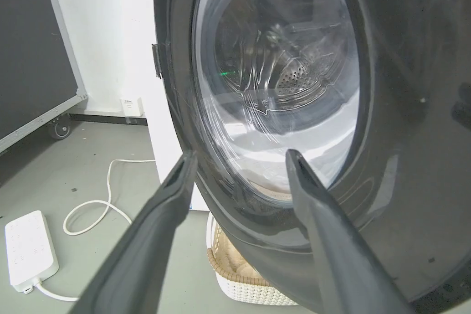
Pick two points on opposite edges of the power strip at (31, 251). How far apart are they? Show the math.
Physical span ≈ 11.1 cm
Edges: (7, 259), (52, 246)
Span in pixels = √((52 - 7)² + (259 - 246)²) = 47 px
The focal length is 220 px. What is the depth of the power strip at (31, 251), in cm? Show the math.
Depth = focal length × physical span / span in pixels = 220 × 11.1 / 47 = 52.0 cm
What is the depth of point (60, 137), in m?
1.06
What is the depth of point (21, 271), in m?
0.51
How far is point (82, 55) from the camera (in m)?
1.02
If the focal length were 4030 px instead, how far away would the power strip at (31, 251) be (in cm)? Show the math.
Depth = focal length × physical span / span in pixels = 4030 × 11.1 / 47 = 951.8 cm
